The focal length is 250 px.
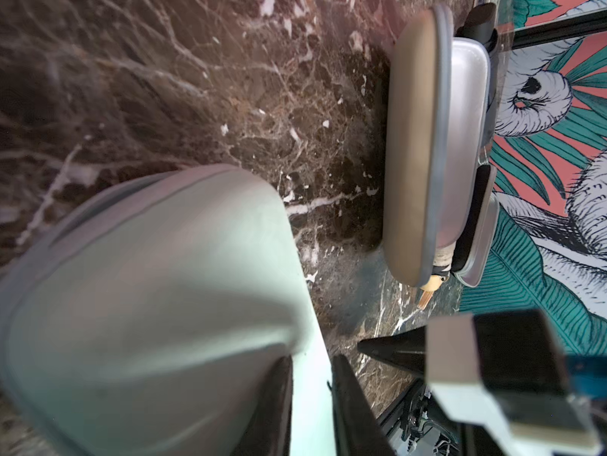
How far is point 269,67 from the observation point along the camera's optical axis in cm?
12.3

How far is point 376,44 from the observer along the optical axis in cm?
18.5

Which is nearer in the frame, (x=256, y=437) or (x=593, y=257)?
(x=256, y=437)

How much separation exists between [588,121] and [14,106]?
35.97 inches

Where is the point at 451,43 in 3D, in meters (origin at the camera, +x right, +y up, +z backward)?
(0.087, 0.101, -0.146)

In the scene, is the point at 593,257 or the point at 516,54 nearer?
the point at 593,257

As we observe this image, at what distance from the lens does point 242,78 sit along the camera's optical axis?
0.372ft

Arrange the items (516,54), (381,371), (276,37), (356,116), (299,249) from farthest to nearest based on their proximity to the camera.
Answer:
(516,54) > (381,371) > (356,116) > (299,249) > (276,37)

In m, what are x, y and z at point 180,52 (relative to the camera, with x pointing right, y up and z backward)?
(-0.046, 0.061, -0.094)

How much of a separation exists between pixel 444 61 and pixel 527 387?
154 millimetres

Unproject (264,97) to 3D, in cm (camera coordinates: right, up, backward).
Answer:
(-1.9, 6.0, -12.3)

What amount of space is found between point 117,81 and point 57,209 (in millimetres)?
42

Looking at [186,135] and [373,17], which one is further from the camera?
[373,17]

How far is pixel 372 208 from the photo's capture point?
0.221 meters

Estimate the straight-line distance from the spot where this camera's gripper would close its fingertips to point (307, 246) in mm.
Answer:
80

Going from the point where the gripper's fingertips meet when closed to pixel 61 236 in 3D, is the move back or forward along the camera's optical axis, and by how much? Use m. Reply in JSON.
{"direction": "back", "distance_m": 0.020}

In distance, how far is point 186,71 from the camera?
97mm

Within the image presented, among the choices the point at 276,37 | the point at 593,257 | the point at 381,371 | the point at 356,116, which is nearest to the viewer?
the point at 276,37

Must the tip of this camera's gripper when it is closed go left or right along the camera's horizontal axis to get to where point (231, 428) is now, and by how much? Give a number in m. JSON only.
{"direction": "left", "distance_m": 0.024}

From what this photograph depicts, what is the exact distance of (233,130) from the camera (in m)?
0.115

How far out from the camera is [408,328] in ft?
1.161

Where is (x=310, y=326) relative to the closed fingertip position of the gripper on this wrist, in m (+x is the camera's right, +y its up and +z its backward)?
(0.002, 0.007, -0.020)

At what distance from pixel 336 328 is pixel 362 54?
19.4 centimetres

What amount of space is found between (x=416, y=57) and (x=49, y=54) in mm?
169

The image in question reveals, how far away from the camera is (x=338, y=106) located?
0.165 metres

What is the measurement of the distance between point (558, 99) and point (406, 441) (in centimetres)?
79.3

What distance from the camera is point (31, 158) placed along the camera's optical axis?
0.072m
